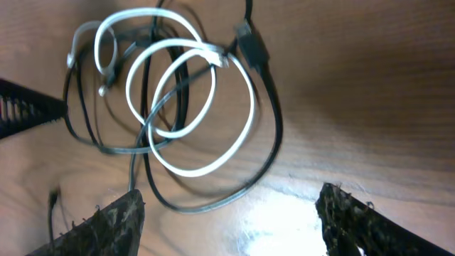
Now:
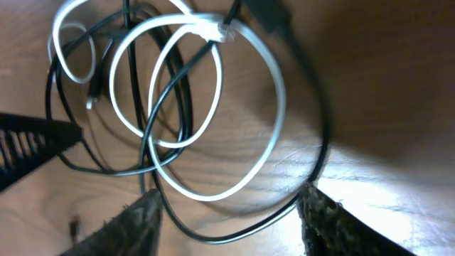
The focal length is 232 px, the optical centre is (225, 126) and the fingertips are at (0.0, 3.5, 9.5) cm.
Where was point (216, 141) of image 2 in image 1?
[200, 137]
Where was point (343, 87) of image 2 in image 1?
[292, 113]
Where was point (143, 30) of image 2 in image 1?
[163, 45]
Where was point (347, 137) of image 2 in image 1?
[290, 147]
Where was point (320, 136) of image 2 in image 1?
[273, 144]
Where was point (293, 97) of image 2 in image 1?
[261, 114]
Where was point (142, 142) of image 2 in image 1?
[141, 128]
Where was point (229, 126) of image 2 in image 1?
[212, 127]
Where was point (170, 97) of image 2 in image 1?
[172, 98]
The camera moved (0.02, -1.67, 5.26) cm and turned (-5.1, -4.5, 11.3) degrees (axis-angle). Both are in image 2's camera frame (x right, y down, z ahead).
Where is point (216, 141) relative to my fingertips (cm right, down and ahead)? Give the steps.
Match in image 1: (200, 137)
Lens distortion: small
Without the rotation = (200, 137) rotated by (5.1, 4.5, -11.3) degrees = (219, 119)
Disparity in y = 119 - 141 = -22 px
Pixels from centre = 119 - 126 = -7 px
Depth = (focal length * move down - pixels from centre * move ahead) / disparity = (232 * (-1.67) - (-7) * 5.26) / (-22) = (-387.44 - (-36.82)) / (-22) = -350.62 / (-22) = 15.9 cm
Right of the camera = (x - centre x) * depth / focal length = (216 - 225) * 15.9 / 232 = -0.6 cm
Down from the camera = (y - centre y) * depth / focal length = (141 - 126) * 15.9 / 232 = 1.0 cm
From the fingertips = (right, down, depth) - fingertips = (-0.6, 1.0, 15.9) - (0.0, 3.5, 9.5) = (-0.6, -2.5, 6.4) cm
Between the fingers? no
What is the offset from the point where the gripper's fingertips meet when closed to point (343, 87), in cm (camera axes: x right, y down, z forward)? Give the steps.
Match in image 1: (292, 113)
Lens distortion: small
Without the rotation = (292, 113) rotated by (5.1, 4.5, -11.3) degrees = (307, 76)
Disparity in x = 307 - 343 = -36 px
Pixels from centre = 307 - 225 = 82 px
Depth = (focal length * move right - pixels from centre * move ahead) / disparity = (232 * 0.02 - 82 * 5.26) / (-36) = (4.64 - 431.32) / (-36) = -426.68 / (-36) = 11.9 cm
Right of the camera = (x - centre x) * depth / focal length = (343 - 225) * 11.9 / 232 = 6.1 cm
Down from the camera = (y - centre y) * depth / focal length = (87 - 126) * 11.9 / 232 = -2.0 cm
From the fingertips = (right, down, depth) - fingertips = (6.1, -2.0, 11.9) - (0.0, 3.5, 9.5) = (6.1, -5.5, 2.4) cm
Between the fingers? no
